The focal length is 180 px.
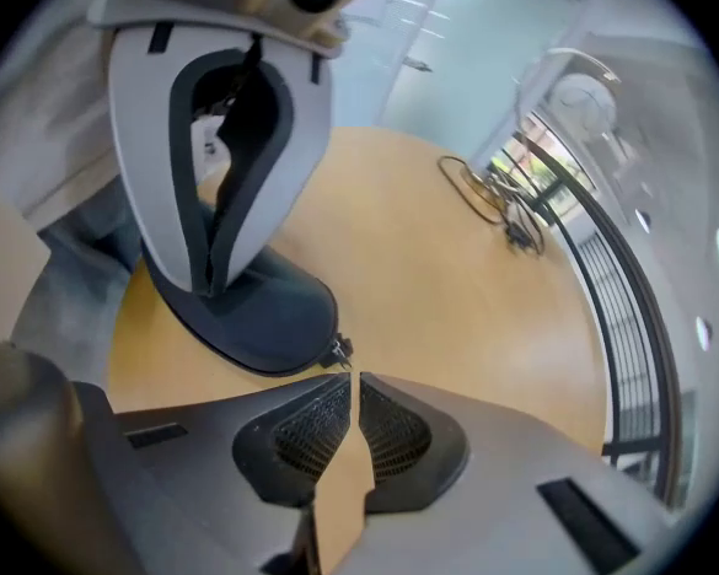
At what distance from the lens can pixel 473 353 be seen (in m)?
0.16

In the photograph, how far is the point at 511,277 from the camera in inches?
9.49

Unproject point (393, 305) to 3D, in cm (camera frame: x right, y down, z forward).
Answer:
(3.1, 1.6, 16.3)

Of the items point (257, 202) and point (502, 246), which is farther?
point (502, 246)

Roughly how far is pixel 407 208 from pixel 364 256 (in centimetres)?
11.3

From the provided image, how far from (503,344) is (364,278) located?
0.18m

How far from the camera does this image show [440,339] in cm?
16.0

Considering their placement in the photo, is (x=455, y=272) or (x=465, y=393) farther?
(x=455, y=272)

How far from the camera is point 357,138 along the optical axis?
309 mm

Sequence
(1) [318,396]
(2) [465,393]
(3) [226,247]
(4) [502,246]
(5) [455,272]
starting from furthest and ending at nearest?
(4) [502,246] → (5) [455,272] → (2) [465,393] → (1) [318,396] → (3) [226,247]

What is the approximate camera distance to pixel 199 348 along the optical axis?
106 millimetres

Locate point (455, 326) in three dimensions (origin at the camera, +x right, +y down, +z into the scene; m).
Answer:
(0.095, 0.039, 0.172)

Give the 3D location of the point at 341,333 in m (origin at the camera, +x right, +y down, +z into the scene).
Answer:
(-0.014, 0.035, 0.139)

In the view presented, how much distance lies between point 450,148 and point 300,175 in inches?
73.80

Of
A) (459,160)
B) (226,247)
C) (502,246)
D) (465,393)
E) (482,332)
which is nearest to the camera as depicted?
(226,247)

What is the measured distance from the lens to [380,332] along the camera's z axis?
0.15 metres

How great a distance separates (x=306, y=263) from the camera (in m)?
0.16

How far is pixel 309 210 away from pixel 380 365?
0.548 feet

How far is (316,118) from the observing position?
6.3 cm

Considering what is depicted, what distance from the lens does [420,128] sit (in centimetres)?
123.3

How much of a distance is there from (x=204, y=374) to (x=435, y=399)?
0.14 metres

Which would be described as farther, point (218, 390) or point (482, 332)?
point (482, 332)

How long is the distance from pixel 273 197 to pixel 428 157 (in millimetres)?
426
